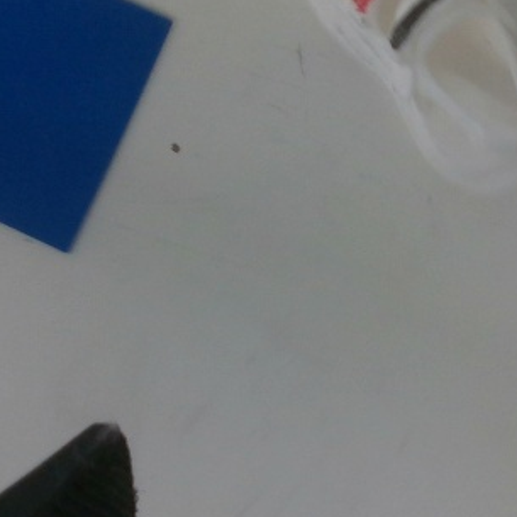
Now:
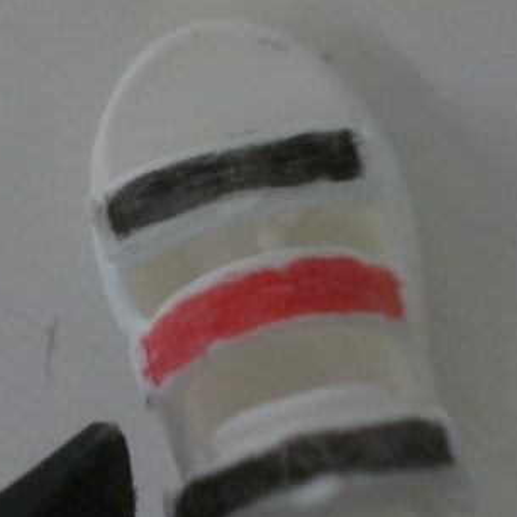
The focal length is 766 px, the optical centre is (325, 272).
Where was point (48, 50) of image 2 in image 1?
out of view
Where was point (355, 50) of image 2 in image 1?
out of view
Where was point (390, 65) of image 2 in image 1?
out of view
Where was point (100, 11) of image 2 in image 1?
out of view
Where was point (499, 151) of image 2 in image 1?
out of view
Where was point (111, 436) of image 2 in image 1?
on the gripper
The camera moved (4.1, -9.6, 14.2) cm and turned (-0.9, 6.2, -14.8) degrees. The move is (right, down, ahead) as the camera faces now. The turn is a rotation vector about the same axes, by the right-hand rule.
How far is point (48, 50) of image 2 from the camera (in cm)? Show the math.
Match in image 1: out of view, so can't triangulate
Estimated depth ≈ 15.9 cm
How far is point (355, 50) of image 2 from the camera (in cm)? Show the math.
Match in image 1: out of view, so can't triangulate
Estimated depth ≈ 16.1 cm
